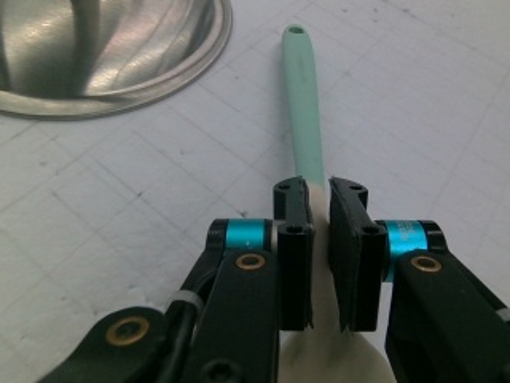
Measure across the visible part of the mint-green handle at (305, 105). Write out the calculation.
Real span: about 1.2 cm
Endpoints: (289, 107), (317, 104)
Span in pixels = sqrt((317 - 289)^2 + (107 - 104)^2) = 28 px
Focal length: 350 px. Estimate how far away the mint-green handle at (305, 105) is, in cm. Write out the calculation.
Depth = focal length * real span / span in pixels = 350 * 1.2 / 28 = 15.0 cm
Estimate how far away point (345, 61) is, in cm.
18.8
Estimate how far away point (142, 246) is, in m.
0.12
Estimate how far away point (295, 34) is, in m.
0.18
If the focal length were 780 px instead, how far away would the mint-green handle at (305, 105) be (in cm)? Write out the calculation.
Depth = focal length * real span / span in pixels = 780 * 1.2 / 28 = 33.4 cm
